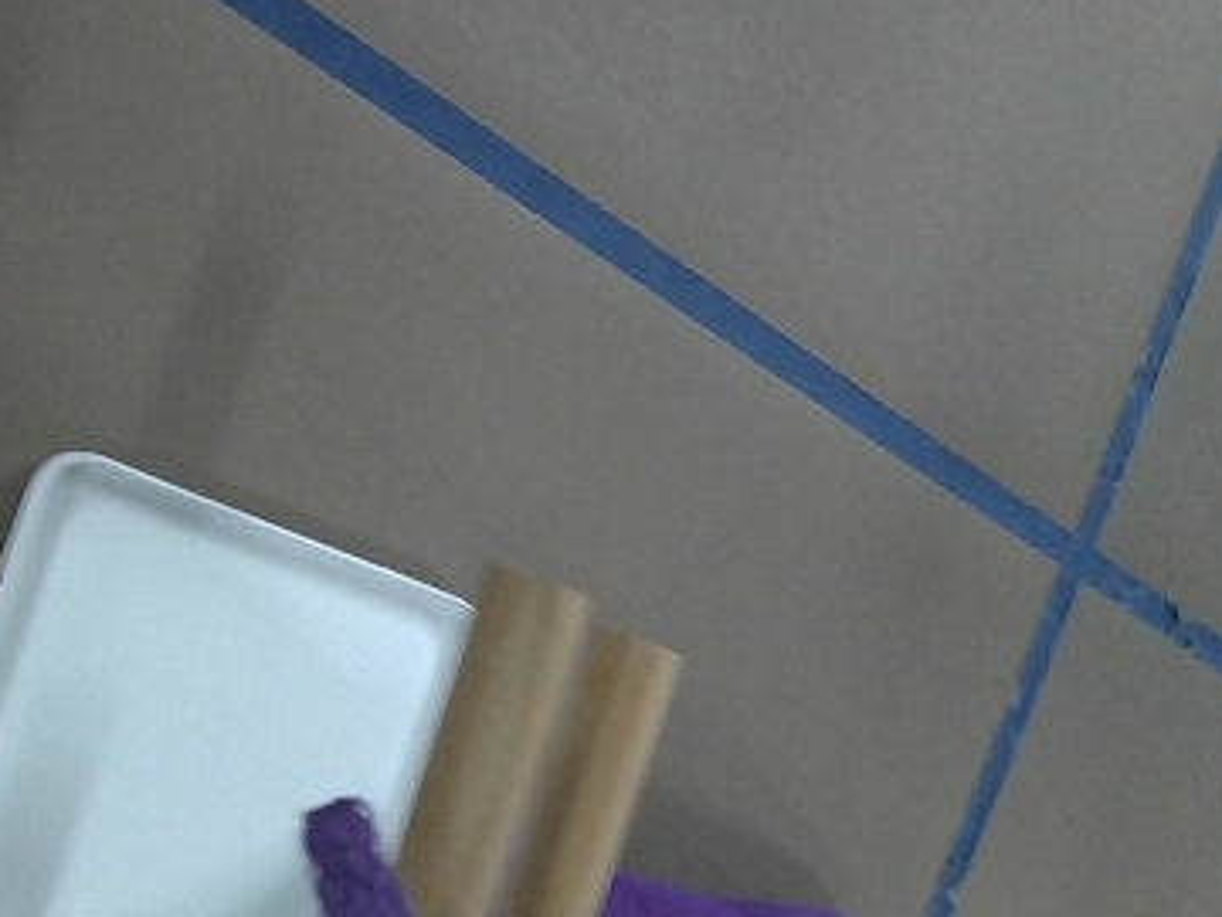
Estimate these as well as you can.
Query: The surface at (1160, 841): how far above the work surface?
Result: about 0.000 meters
